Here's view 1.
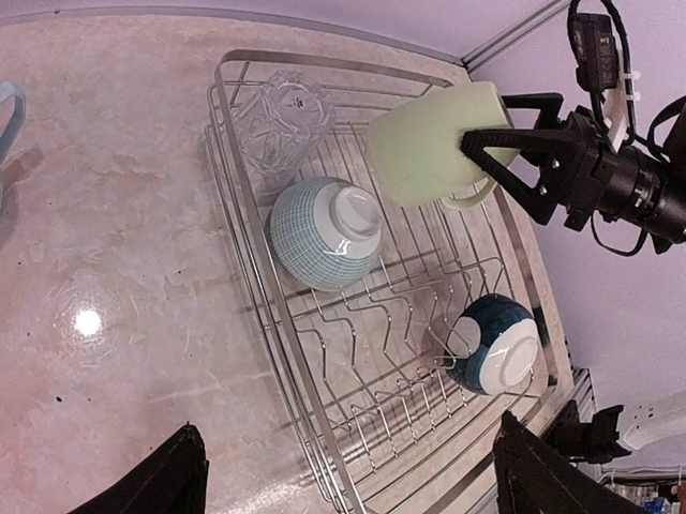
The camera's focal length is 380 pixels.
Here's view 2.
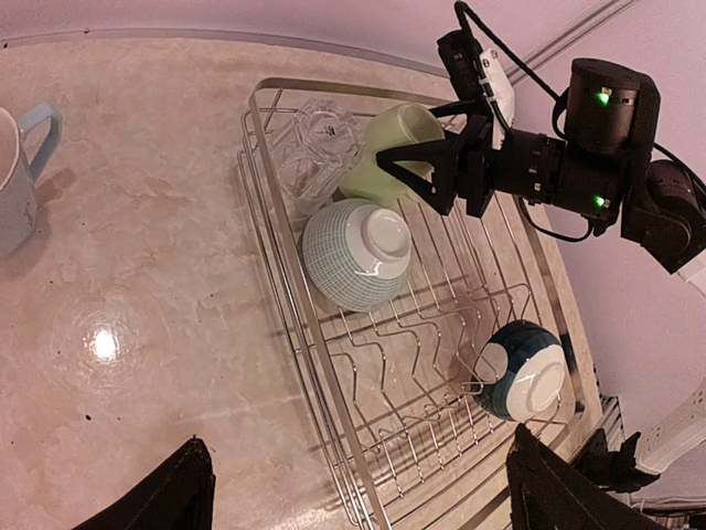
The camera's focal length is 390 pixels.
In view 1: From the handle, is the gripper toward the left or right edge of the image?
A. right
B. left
B
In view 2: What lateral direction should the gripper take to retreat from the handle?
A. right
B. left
A
